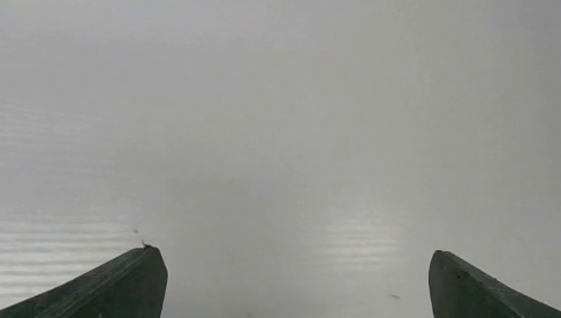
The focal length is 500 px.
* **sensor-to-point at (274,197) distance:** 27.3 cm
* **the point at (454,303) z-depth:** 11.7 cm
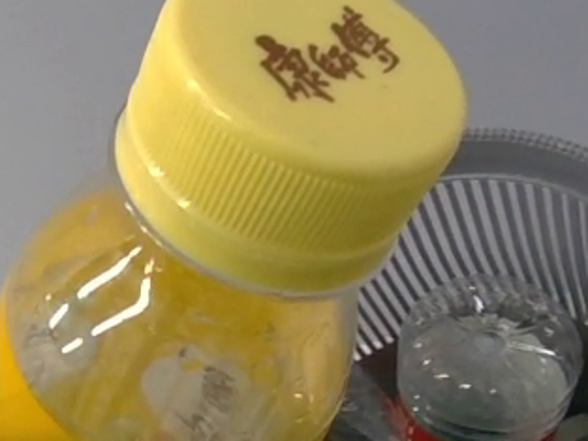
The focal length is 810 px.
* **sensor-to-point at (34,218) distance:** 50.4 cm
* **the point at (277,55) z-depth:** 8.5 cm
